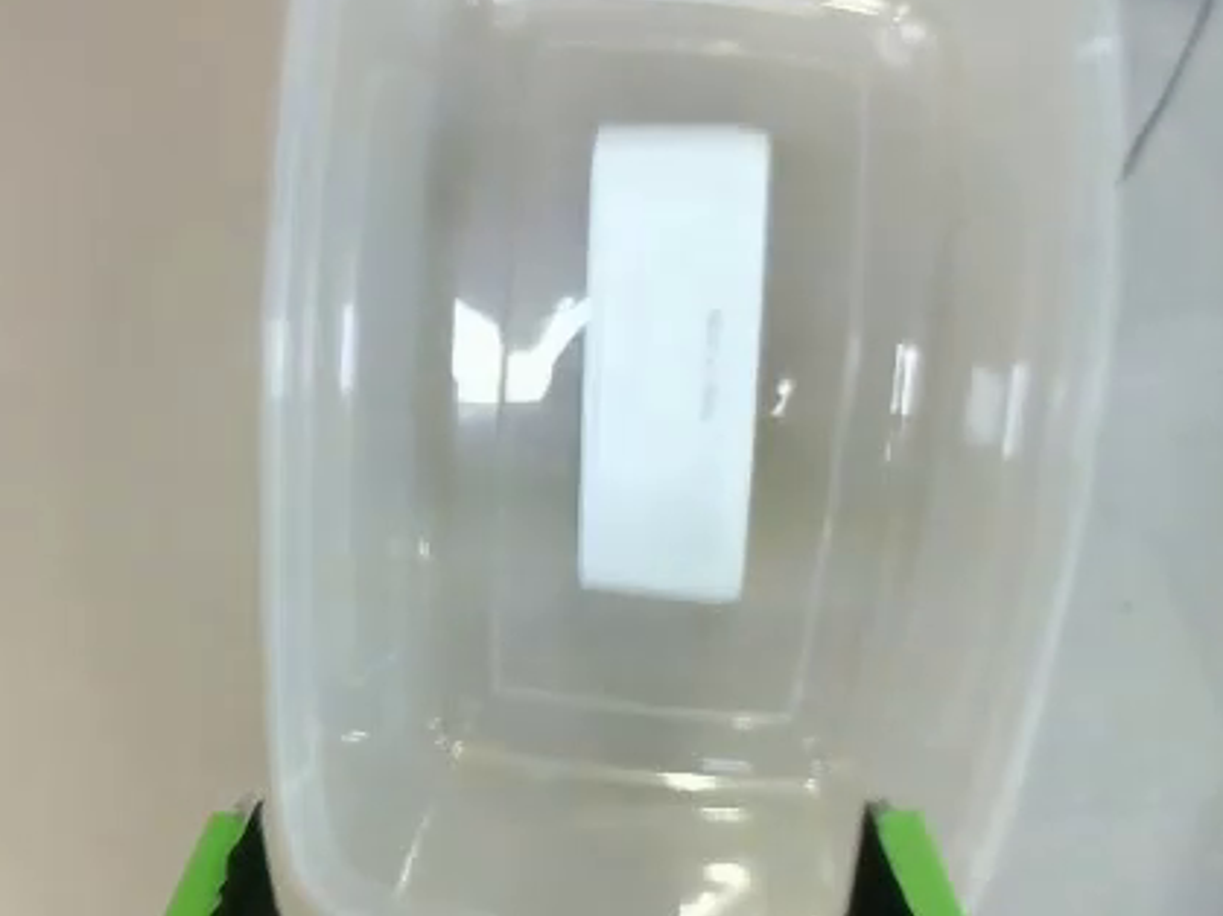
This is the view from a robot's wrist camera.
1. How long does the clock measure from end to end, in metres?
0.132 m
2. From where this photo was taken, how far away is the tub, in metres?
0.303 m
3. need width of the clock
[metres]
0.047 m
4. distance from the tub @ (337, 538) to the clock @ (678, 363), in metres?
0.108 m
